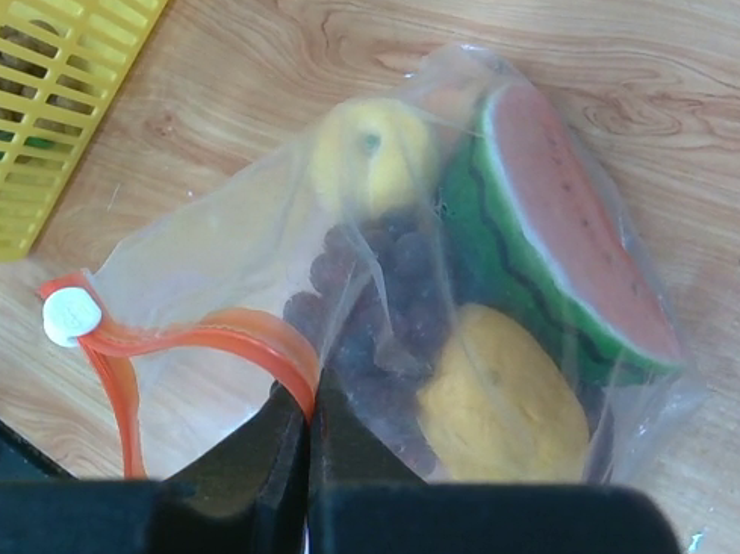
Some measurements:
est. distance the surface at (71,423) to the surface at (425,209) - 32.5 cm.
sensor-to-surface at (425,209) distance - 30.3 cm.
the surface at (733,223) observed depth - 28.7 cm.
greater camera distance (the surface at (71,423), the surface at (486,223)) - The surface at (71,423).
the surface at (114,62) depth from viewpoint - 40.1 cm.
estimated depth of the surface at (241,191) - 38.4 cm.
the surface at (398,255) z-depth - 30.0 cm.
